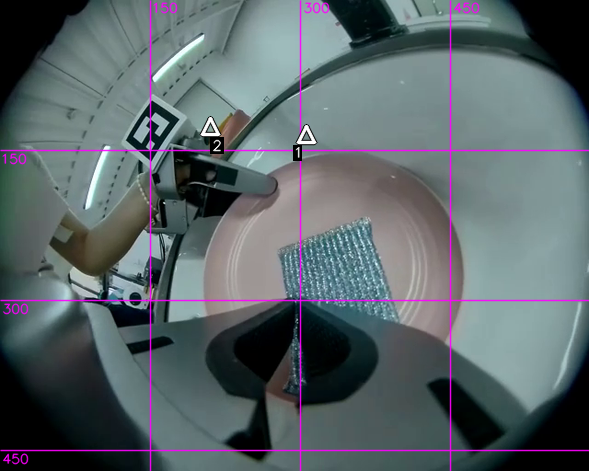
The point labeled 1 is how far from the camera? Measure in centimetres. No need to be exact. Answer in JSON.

{"answer_cm": 18}

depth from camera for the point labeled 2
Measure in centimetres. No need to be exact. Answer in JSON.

{"answer_cm": 290}

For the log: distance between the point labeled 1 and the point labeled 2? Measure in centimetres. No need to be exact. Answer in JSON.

{"answer_cm": 454}

